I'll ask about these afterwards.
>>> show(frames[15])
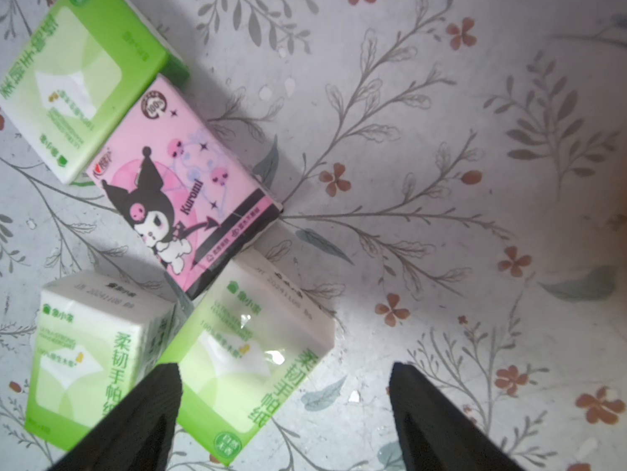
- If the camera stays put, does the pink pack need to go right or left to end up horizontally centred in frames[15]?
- right
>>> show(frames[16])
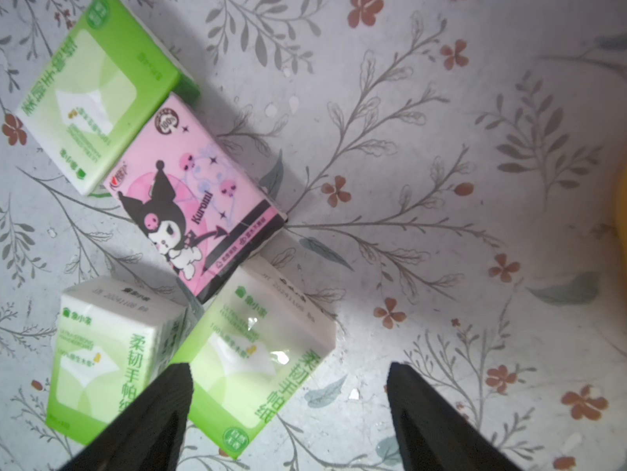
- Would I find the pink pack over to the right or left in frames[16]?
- left
